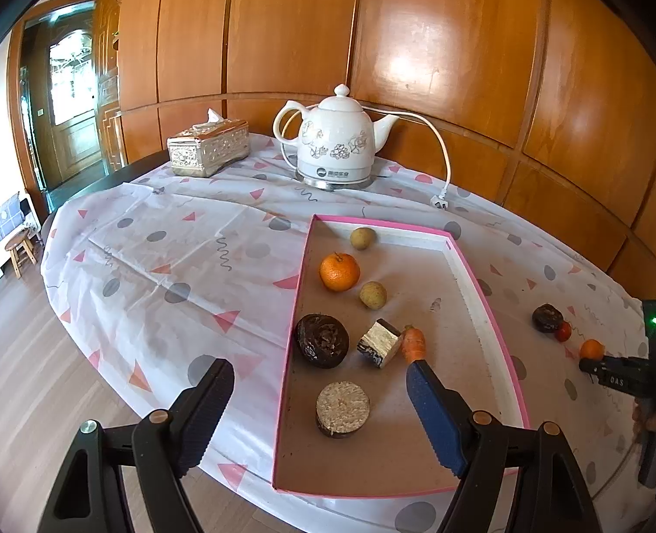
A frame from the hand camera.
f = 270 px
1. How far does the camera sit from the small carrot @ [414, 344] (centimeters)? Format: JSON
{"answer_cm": 20.6}
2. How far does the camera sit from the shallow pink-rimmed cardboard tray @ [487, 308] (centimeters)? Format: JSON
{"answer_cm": 23.5}
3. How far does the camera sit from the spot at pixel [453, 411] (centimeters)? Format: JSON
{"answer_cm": 7.1}
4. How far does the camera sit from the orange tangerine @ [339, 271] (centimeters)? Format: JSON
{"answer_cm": 25.2}
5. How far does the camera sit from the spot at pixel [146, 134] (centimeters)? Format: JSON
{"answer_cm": 85.0}
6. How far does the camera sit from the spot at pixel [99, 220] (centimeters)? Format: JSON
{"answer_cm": 36.2}
